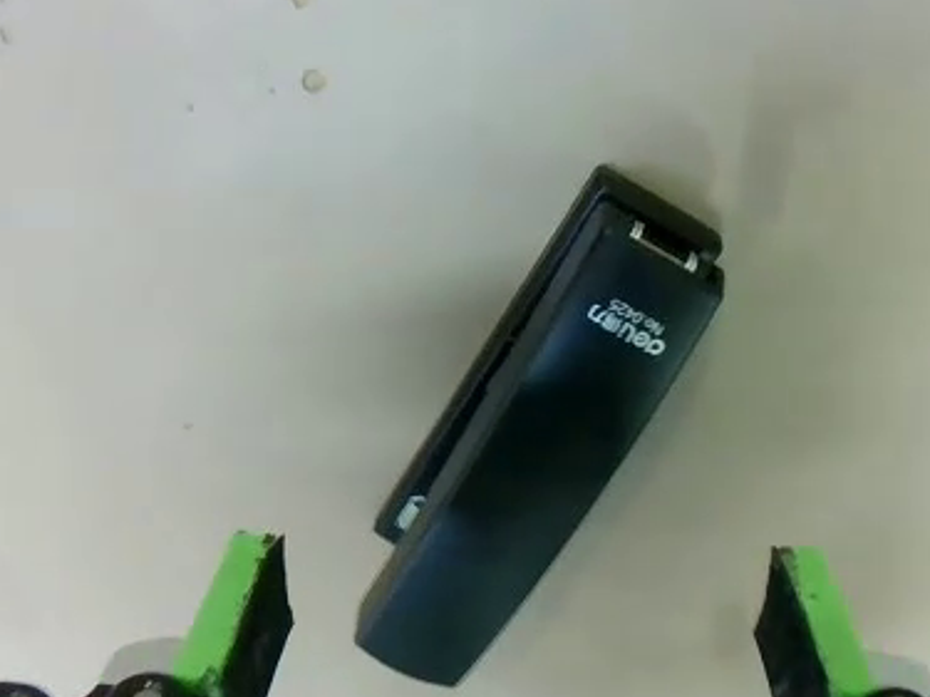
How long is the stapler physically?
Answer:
12 cm
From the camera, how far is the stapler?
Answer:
17 cm
